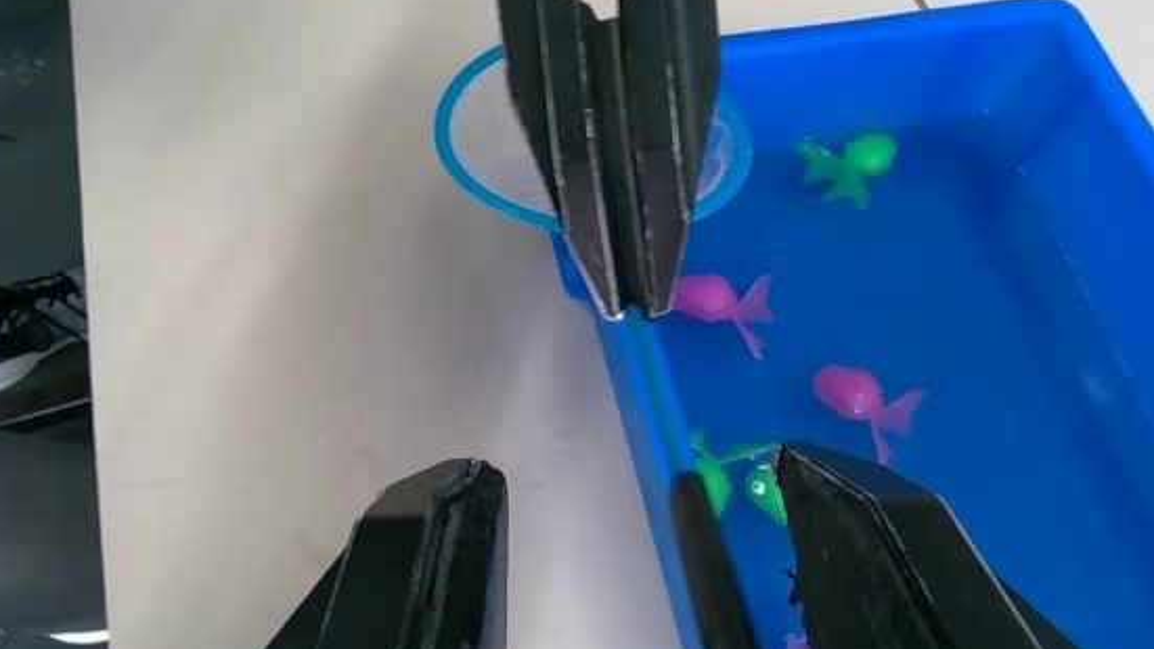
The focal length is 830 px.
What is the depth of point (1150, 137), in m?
0.276
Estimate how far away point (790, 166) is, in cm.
32.7
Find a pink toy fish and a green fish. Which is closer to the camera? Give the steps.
Pink toy fish: pixel (845, 388), depth ≈ 27.3 cm
Green fish: pixel (868, 158), depth ≈ 31.8 cm
Depths: 27.3 < 31.8
Closer to the camera: pink toy fish
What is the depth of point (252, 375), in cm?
30.9
